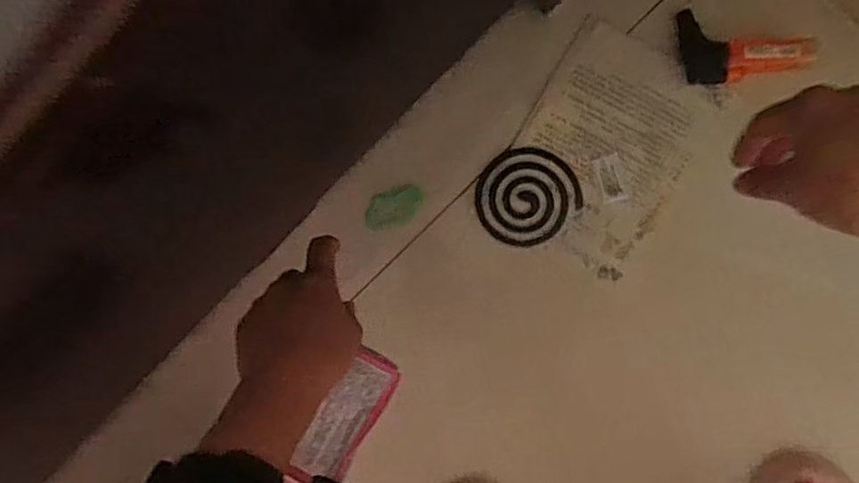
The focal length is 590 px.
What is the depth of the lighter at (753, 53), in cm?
52.1
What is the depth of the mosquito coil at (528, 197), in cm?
58.6
